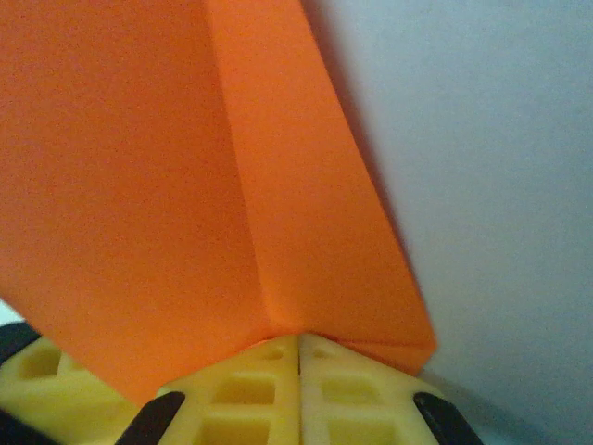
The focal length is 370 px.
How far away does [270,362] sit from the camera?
2.94 inches

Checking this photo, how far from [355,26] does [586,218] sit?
1.63 inches

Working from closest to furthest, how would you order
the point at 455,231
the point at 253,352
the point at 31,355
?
the point at 455,231 → the point at 253,352 → the point at 31,355

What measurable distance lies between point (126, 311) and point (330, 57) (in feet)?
0.20

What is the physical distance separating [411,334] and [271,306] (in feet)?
0.11

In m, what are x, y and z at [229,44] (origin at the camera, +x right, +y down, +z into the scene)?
(-0.012, -0.032, 0.065)

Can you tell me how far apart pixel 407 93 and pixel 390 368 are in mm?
51

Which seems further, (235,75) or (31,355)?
(31,355)

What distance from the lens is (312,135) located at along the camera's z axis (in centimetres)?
6.6

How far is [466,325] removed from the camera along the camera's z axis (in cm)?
6.2

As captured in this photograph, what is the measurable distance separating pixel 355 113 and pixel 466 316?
0.129 ft

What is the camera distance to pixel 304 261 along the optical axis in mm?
80

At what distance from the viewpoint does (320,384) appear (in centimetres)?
6.8

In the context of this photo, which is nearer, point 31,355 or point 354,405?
point 354,405

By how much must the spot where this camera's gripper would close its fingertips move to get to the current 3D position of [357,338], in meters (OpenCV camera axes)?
(0.013, -0.007, -0.012)

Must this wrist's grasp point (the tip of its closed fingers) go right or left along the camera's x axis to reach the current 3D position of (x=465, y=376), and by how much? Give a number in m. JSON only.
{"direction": "right", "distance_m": 0.030}

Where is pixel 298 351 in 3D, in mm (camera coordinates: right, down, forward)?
(1, 28, 80)

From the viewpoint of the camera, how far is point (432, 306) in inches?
2.60

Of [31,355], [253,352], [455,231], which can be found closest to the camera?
[455,231]

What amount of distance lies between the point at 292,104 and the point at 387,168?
0.81 inches

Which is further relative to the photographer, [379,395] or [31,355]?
[31,355]

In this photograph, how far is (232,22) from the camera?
0.06 meters

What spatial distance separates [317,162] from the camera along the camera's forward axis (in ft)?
0.22

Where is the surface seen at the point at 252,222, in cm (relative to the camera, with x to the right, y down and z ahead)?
(-0.9, 0.0, 8.1)

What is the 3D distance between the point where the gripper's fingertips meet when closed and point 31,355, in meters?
0.08

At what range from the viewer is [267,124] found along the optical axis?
0.07m
